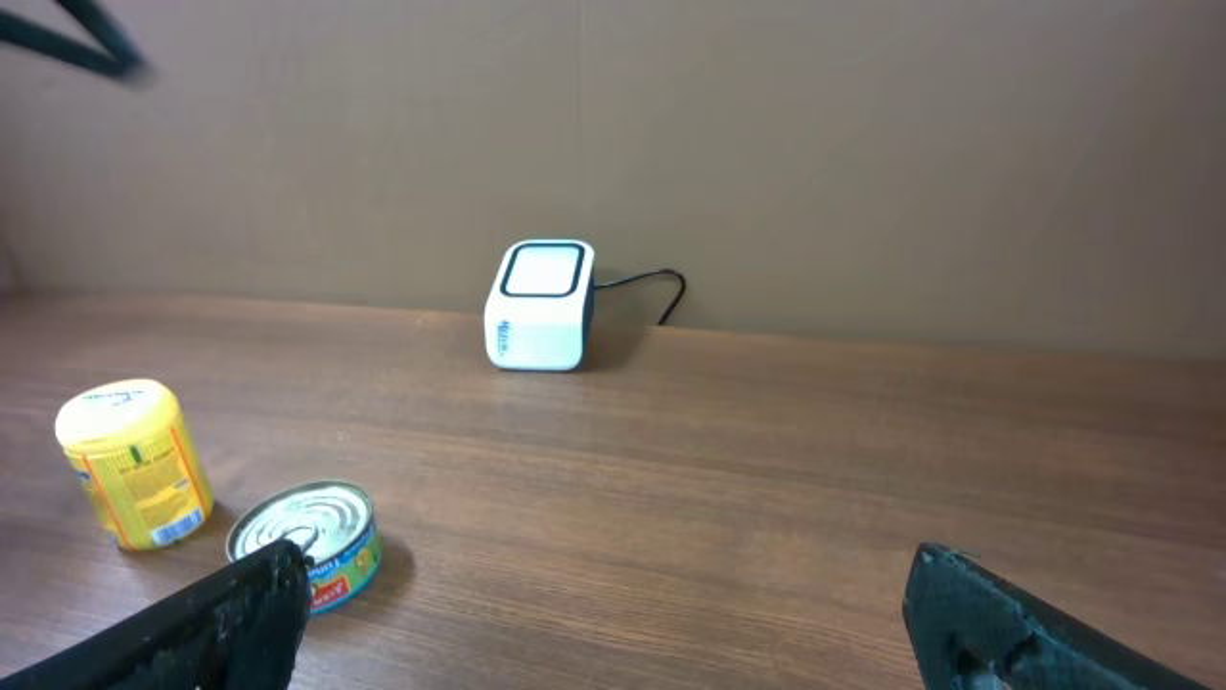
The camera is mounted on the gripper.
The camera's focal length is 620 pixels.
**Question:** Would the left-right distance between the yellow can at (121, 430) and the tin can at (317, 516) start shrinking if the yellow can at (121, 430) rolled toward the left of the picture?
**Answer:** no

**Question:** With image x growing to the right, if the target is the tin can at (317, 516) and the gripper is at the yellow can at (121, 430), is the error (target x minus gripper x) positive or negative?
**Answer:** positive

